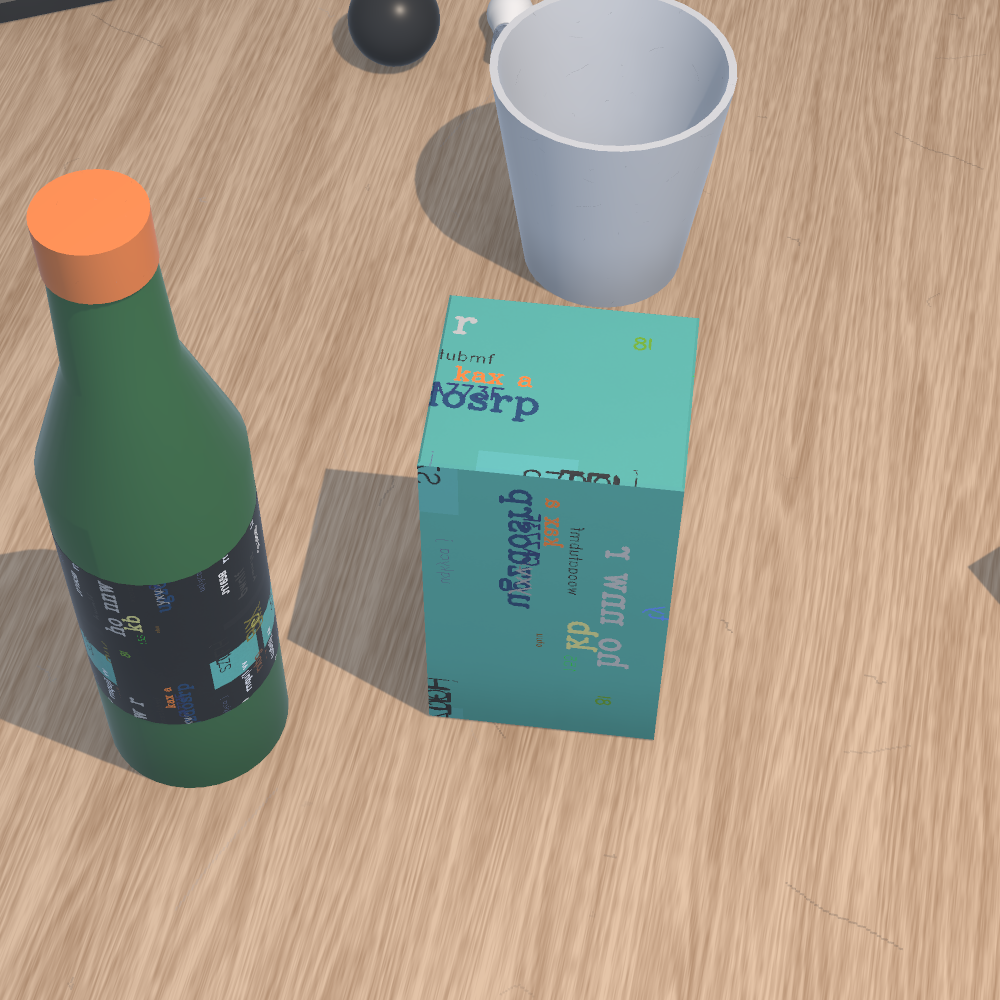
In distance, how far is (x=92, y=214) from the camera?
1.599 ft

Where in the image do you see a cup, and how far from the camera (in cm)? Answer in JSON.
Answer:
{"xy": [611, 96], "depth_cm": 78.5}

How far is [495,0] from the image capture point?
86.9cm

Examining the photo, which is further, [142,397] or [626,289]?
[626,289]

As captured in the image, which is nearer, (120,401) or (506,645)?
(120,401)

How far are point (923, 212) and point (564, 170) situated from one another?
7.10 inches

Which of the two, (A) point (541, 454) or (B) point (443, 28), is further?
(B) point (443, 28)

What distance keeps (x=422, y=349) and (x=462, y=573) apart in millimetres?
188

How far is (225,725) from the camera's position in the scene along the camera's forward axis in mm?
629

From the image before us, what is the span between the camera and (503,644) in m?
0.63

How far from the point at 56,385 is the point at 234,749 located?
0.16m

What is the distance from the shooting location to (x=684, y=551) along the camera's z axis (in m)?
0.71

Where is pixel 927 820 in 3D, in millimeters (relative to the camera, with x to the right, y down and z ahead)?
(138, 104, 646)

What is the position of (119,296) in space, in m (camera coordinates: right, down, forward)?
(-0.094, -0.050, 0.492)

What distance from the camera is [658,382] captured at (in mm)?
580

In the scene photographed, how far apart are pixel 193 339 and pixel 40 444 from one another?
0.745 feet

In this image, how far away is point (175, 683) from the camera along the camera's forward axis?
602 mm

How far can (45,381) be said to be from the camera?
76.0 centimetres
